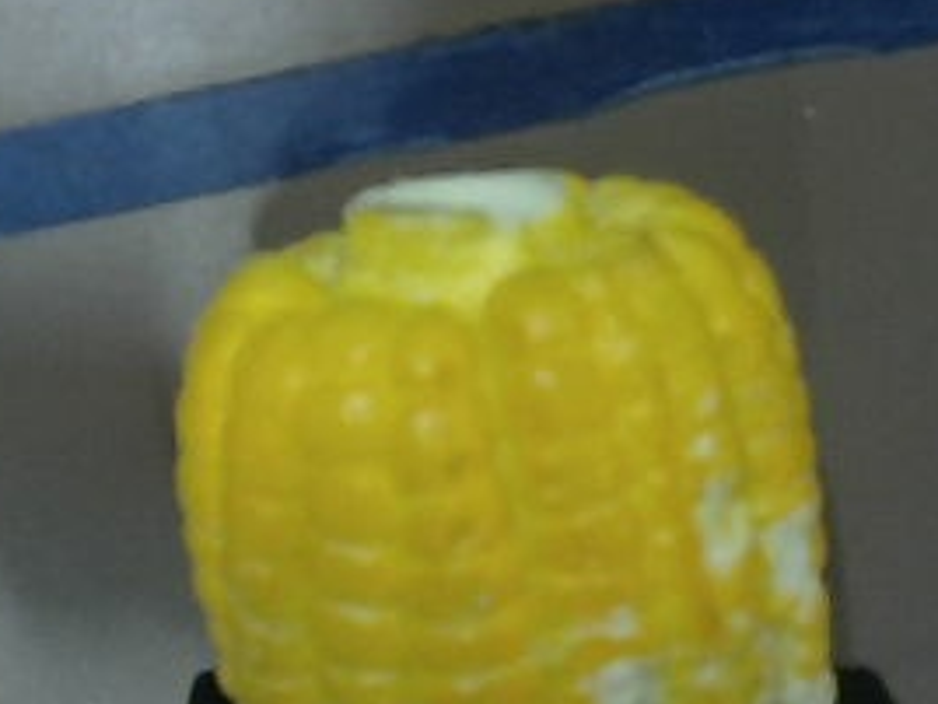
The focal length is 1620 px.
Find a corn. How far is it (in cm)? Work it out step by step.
Pixel: (502, 446)
Endpoints: (204, 607), (823, 588)
Size in pixels = √((823 − 204)² + (607 − 588)²) = 619 px
Real size ≈ 5.1 cm
Distance from the camera = focal length × real size ÷ size in pixels = 1620 × 5.1 ÷ 619 = 13.3 cm
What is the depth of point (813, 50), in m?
0.159
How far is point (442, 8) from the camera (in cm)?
15.6
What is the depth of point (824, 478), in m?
0.170
